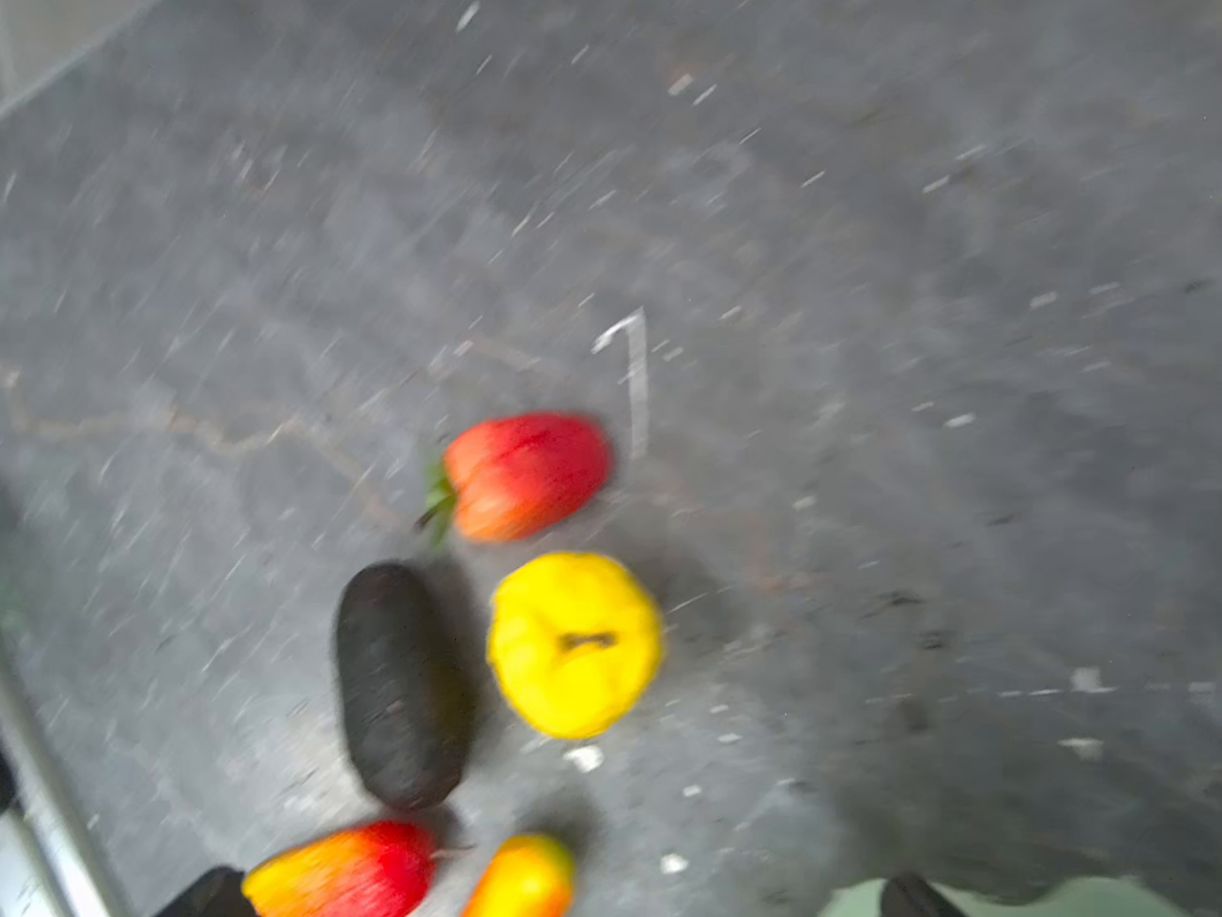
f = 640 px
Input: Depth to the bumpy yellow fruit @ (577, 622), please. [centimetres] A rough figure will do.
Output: 23 cm.
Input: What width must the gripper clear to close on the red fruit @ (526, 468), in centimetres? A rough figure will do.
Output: The red fruit @ (526, 468): about 5 cm.
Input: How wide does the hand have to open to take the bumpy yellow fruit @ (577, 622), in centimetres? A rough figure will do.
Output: About 6 cm across.
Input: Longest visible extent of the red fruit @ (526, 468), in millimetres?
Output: 76 mm.
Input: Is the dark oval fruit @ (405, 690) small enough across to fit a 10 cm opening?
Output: yes
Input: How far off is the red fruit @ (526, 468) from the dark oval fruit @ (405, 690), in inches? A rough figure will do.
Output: It comes to 4 in.
